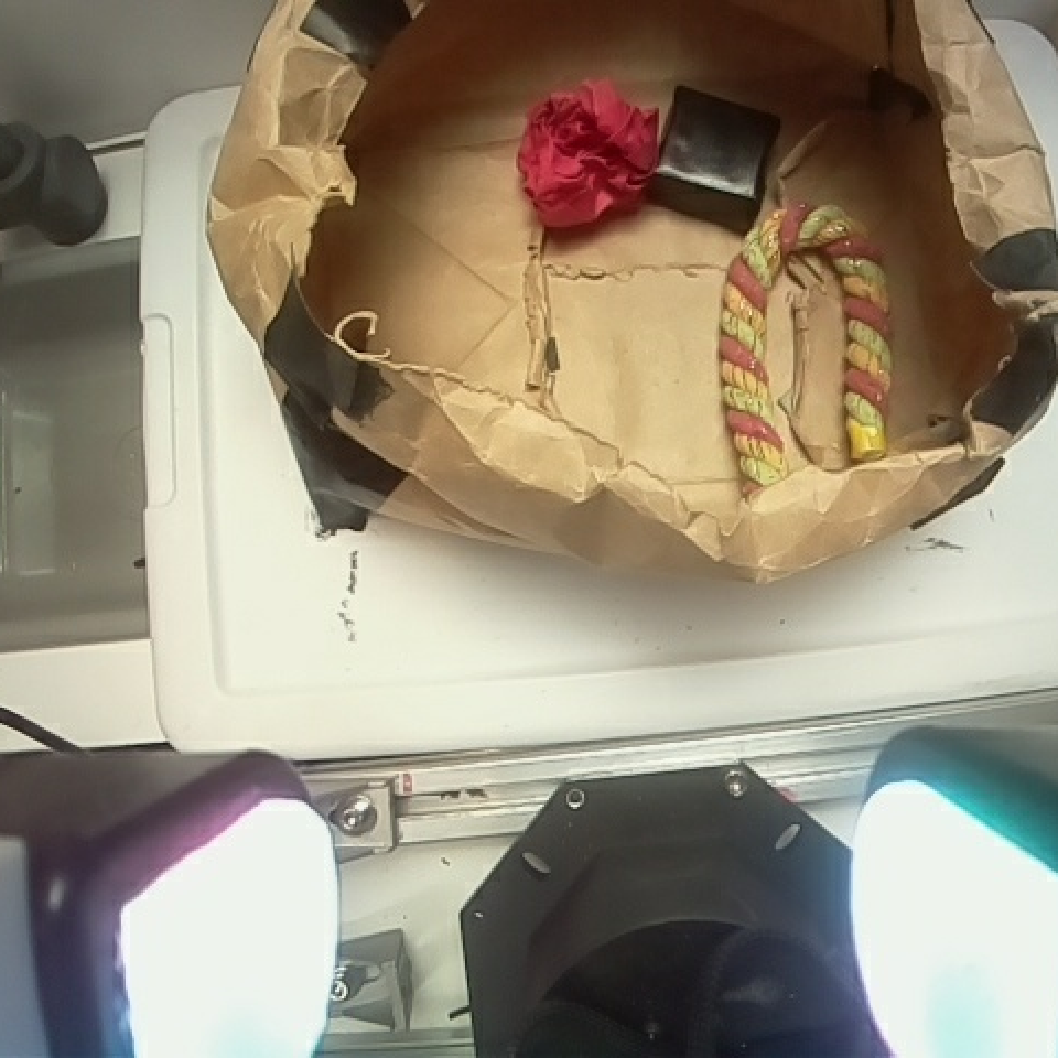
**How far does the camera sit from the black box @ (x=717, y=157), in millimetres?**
~286 mm

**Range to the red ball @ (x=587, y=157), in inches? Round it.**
~11 in

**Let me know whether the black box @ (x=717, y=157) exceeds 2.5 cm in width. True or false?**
true

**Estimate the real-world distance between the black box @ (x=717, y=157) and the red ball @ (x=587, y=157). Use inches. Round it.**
~2 in

